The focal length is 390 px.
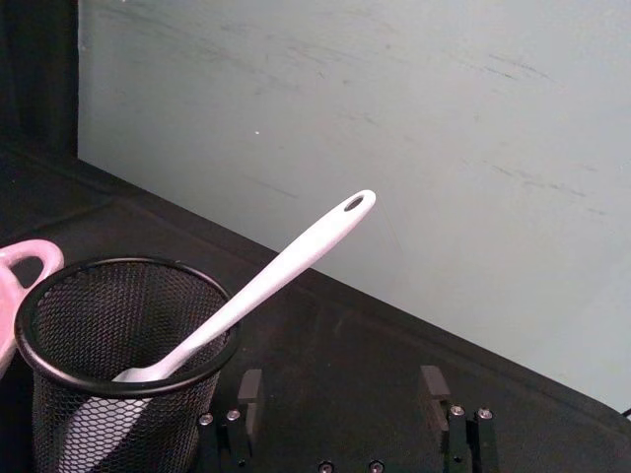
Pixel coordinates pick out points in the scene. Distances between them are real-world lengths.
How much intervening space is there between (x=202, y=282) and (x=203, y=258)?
0.221 m

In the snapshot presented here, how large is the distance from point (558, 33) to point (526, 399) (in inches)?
18.73

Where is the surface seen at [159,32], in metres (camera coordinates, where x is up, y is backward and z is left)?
(0.384, -0.719, 0.291)

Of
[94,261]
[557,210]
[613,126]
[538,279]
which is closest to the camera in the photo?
[94,261]

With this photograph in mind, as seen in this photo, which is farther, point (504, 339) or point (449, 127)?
point (504, 339)

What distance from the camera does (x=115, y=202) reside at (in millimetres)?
449

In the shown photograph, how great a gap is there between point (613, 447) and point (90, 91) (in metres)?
1.022

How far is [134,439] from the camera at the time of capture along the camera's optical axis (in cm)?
16.5

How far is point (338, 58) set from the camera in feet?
2.071

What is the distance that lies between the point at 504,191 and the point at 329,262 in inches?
13.57

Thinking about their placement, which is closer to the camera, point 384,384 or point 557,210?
point 384,384

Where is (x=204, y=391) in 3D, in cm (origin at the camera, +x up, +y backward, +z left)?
(-7.1, -17.8, 5.1)

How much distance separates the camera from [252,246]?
1.494 ft

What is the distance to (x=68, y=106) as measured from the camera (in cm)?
82.2

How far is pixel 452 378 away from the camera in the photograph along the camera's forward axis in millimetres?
358

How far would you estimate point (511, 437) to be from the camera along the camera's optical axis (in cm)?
32.6

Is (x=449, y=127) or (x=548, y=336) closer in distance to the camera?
(x=449, y=127)

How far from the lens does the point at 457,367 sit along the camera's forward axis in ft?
1.217

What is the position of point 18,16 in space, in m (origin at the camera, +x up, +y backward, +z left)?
(0.401, -0.699, 0.537)

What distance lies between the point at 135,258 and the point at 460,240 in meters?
0.588

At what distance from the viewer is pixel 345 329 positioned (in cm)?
37.3

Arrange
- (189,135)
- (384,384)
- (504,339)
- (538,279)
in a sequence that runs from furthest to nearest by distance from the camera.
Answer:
(189,135) → (504,339) → (538,279) → (384,384)

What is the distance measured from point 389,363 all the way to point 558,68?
47.9cm
